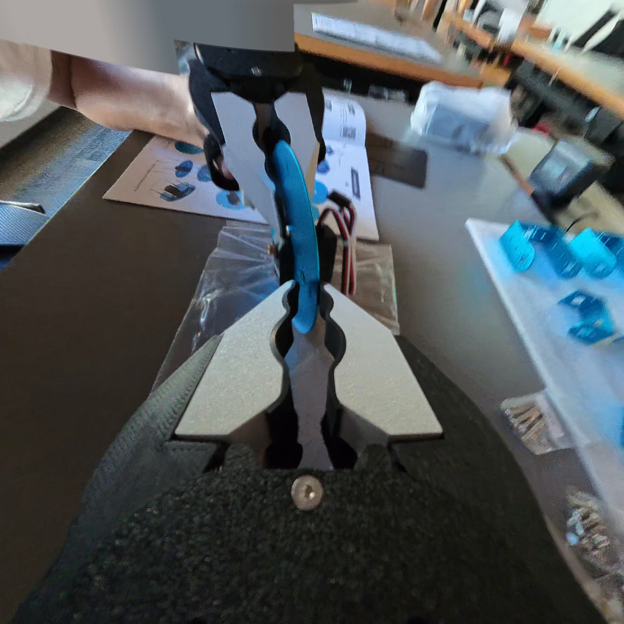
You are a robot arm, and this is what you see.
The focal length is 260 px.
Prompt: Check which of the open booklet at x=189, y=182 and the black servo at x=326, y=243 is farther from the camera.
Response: the open booklet

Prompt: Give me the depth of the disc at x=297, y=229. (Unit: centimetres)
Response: ~15.4 centimetres

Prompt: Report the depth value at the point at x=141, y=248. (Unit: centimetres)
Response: ~23.5 centimetres

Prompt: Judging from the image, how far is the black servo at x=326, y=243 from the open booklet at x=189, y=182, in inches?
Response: ~8.7 inches

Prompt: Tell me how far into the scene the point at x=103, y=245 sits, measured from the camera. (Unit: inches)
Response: ~9.1 inches

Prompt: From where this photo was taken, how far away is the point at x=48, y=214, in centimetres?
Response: ~119.1 centimetres

